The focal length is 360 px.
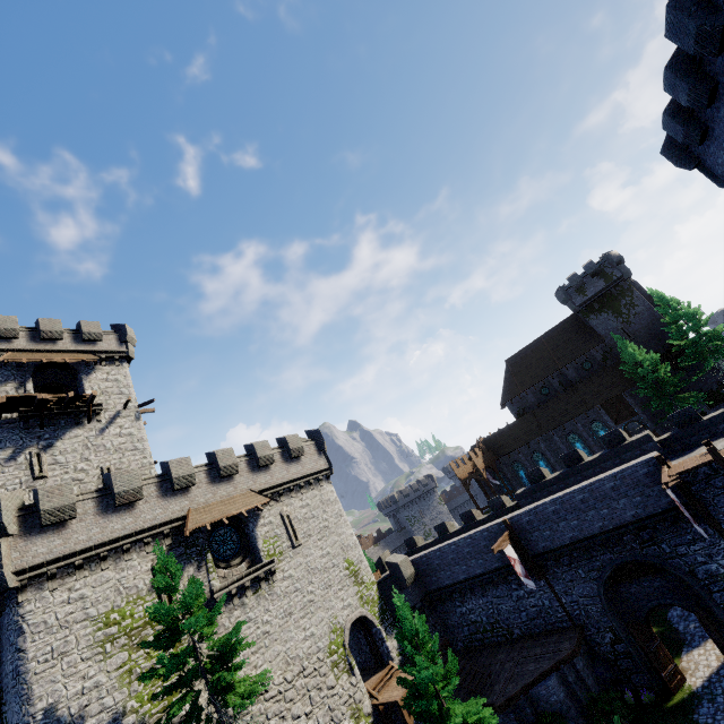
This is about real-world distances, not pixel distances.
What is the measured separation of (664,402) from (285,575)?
125ft

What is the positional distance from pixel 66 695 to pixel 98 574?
441 cm

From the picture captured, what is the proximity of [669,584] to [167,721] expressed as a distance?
25845mm

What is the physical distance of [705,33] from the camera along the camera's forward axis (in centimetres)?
1045

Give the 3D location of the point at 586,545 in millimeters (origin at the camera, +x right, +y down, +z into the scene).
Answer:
(13792, 11291, 22234)

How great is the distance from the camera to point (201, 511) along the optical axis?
21.8 m

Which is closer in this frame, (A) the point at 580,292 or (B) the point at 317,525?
(B) the point at 317,525

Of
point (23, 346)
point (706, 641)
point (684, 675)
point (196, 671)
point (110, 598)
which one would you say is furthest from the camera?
point (23, 346)

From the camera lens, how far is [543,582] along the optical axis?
23.7m

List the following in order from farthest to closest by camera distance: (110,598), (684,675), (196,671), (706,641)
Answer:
(706,641) → (684,675) → (110,598) → (196,671)

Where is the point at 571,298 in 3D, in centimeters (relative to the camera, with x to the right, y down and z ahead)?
(2685, -818, 4631)

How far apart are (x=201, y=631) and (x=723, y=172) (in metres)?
30.5

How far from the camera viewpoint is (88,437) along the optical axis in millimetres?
25766

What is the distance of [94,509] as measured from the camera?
18.8 m

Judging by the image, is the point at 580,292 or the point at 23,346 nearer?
the point at 23,346

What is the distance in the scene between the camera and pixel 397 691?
2167cm

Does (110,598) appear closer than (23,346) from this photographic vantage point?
Yes

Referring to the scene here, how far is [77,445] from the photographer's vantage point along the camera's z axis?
25047mm

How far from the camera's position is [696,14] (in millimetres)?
10320

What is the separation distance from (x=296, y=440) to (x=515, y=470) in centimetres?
3322

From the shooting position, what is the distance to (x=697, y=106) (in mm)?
13406

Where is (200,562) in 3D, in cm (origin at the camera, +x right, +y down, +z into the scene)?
(-926, 1154, 2080)

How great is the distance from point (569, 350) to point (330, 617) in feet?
137
